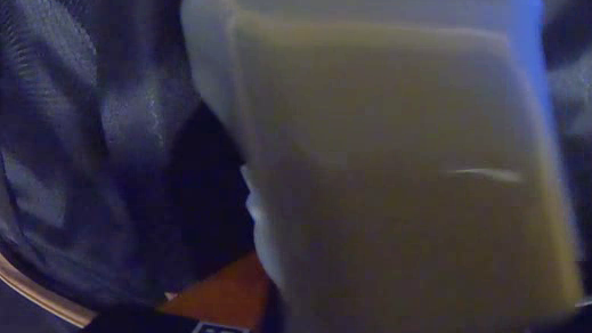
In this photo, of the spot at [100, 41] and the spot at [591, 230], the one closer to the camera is the spot at [100, 41].
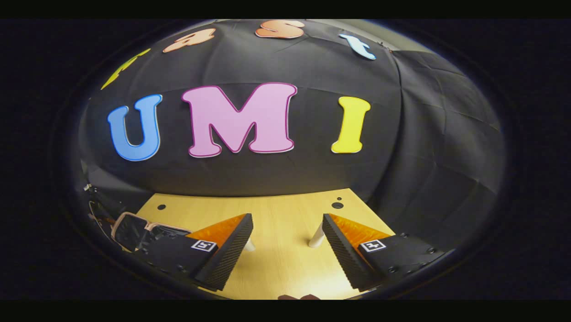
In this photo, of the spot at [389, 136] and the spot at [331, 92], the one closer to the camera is the spot at [331, 92].
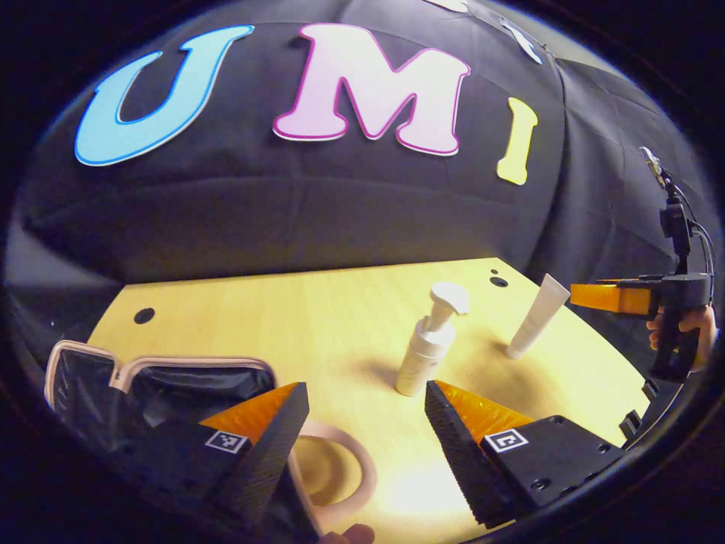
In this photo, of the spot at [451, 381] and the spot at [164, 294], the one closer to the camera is the spot at [451, 381].
